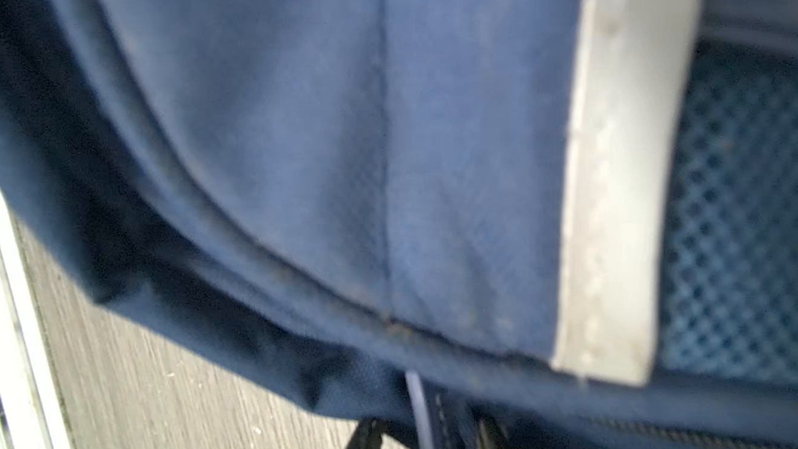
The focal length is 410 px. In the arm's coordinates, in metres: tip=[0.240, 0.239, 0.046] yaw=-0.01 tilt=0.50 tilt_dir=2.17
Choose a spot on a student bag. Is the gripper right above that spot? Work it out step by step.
Student bag: at (314, 89)
Where the gripper would land: (461, 363)
Offset right in the picture ~ -0.002 m
Offset up in the picture ~ 0.067 m
Picture right, in the arm's axes = (cos(yaw), sin(yaw)) = (cos(-0.01), sin(-0.01)) = (1.000, -0.010)
Picture up, in the arm's axes = (-sin(yaw), cos(yaw)) = (0.010, 1.000)
Move = offset right * picture right + offset up * picture up = -0.002 * (1.000, -0.010) + 0.067 * (0.010, 1.000) = (-0.001, 0.067) m
New position = tip + move = (0.240, 0.239) + (-0.001, 0.067) = (0.239, 0.306) m
Distance to move = sqrt((-0.001)**2 + 0.067**2) = 0.067 m
Lined up (within 0.02 m)? 0.067 >= 0.02, so no
